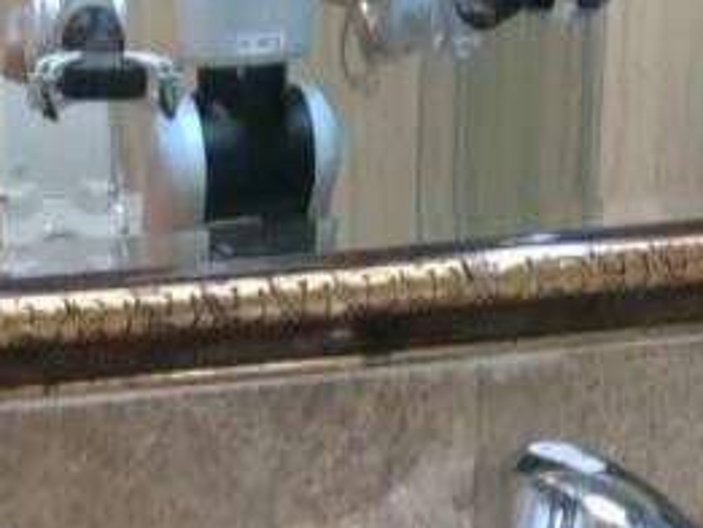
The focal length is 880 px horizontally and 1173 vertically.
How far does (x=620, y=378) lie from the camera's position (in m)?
0.57

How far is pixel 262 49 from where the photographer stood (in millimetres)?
1096

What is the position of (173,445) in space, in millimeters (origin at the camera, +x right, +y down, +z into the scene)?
(-104, 80, 499)

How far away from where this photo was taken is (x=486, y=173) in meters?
2.78

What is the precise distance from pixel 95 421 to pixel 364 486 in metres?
0.16

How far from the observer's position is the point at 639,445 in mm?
583

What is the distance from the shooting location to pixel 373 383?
527mm

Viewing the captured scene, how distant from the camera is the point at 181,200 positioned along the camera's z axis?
3.538 ft

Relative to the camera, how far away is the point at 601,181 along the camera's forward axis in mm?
2300

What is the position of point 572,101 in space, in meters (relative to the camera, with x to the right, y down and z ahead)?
(0.542, -0.314, 2.399)

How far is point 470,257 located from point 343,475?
0.12 m

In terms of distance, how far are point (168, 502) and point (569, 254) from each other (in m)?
0.26

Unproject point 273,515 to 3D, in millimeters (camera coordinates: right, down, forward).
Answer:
(-48, 113, 525)

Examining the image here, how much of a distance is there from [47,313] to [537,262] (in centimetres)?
28.1

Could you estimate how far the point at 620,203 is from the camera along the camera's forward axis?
6.170 feet

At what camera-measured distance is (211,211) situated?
1.09 metres

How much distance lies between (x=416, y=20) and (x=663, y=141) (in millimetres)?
1122

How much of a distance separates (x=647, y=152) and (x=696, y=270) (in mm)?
1669
